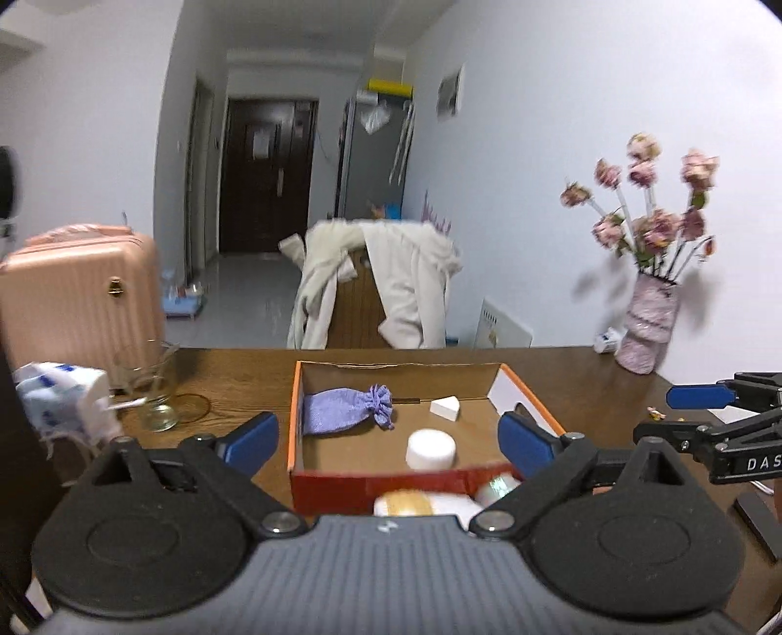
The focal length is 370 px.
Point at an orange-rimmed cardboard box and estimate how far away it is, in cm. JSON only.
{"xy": [297, 391], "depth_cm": 43.8}
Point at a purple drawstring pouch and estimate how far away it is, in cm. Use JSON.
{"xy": [342, 409], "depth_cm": 47.4}
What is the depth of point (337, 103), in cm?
398.4
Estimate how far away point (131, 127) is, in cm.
182.2
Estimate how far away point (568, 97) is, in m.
1.02
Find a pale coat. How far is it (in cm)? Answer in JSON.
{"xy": [410, 281], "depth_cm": 122.0}
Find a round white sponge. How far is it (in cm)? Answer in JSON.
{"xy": [431, 448], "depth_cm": 42.5}
